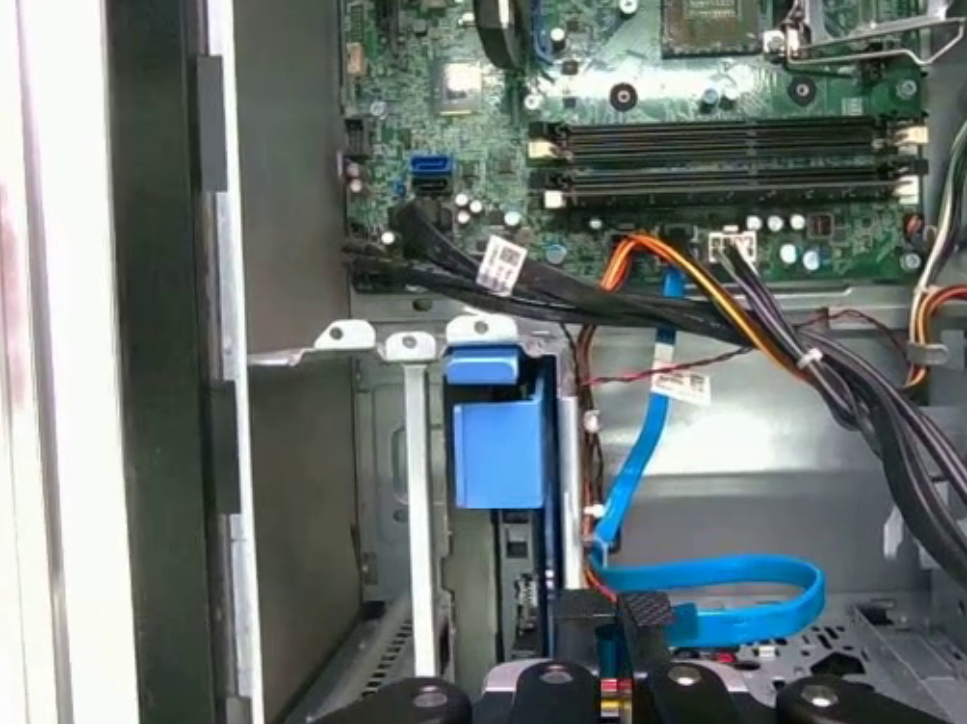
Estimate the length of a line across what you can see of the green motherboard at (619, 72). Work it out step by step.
Actual size ≈ 24.3 cm
Opposite edges: (345, 72), (919, 72)
Size in the image = 919 - 345 = 574 px
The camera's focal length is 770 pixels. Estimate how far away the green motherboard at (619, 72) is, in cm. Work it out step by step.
Depth = focal length × actual size / size in the image = 770 × 24.3 / 574 = 32.6 cm
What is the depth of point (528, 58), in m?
0.323
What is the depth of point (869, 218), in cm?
32.2
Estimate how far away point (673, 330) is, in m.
0.285
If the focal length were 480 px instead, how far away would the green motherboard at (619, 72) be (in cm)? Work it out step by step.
Depth = focal length × actual size / size in the image = 480 × 24.3 / 574 = 20.3 cm
